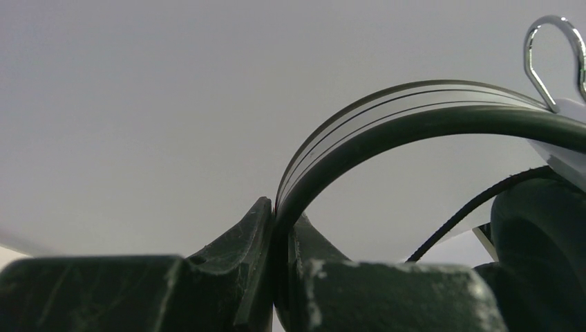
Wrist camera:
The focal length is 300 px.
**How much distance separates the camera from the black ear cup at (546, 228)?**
0.117 m.

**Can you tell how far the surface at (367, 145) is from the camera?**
0.087 m.

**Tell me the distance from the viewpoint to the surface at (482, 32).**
0.499 m.

